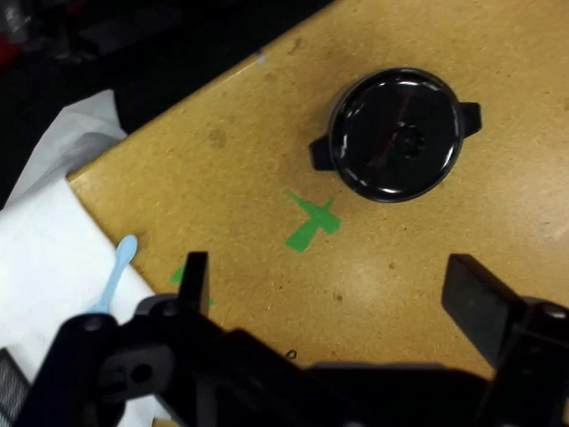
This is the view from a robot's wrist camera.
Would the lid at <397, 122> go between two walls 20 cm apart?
yes
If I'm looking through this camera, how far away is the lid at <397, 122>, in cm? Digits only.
39.1
